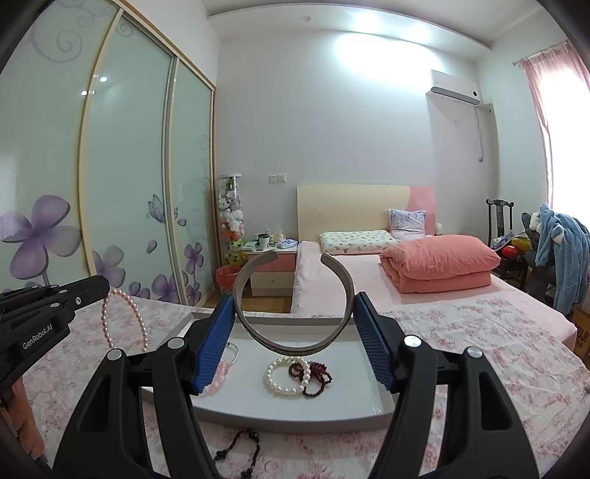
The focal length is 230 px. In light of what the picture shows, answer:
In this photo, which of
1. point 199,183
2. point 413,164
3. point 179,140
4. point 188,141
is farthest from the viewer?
point 413,164

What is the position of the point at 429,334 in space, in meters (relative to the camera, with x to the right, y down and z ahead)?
(0.241, 0.170, 0.328)

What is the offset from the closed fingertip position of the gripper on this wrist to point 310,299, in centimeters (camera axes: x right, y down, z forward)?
(8.1, 27.5, 101.7)

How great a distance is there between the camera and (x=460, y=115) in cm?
193.4

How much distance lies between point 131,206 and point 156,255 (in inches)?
15.80

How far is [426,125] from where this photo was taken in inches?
79.28

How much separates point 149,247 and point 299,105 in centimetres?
194.2

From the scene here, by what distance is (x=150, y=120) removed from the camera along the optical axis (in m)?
1.17

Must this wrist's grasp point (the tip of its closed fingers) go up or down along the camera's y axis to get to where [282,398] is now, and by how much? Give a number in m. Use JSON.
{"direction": "down", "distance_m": 0.162}

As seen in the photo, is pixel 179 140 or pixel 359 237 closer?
pixel 179 140

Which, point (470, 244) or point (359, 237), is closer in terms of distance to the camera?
point (470, 244)

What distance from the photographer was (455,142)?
2.02 metres

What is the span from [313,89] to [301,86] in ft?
0.45

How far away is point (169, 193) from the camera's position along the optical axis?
1453mm

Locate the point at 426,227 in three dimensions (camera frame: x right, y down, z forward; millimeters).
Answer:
(1380, -127, 2101)

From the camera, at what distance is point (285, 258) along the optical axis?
2018mm

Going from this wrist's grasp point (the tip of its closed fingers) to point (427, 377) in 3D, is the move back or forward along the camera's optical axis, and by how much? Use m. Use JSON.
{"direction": "back", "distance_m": 0.080}

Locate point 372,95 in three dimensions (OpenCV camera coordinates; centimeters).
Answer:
(83.8, -155.3, 200.3)

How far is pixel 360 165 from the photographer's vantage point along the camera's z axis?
217.2 cm

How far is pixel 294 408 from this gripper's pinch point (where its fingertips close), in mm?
186

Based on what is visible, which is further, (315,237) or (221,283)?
(315,237)

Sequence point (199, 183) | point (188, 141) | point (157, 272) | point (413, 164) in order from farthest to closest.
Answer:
point (413, 164) > point (199, 183) > point (188, 141) > point (157, 272)

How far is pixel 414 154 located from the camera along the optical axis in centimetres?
209.6

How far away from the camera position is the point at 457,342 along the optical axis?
28.8cm

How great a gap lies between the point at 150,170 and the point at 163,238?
490mm

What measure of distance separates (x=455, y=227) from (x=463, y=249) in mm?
1496

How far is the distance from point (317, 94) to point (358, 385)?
2496mm
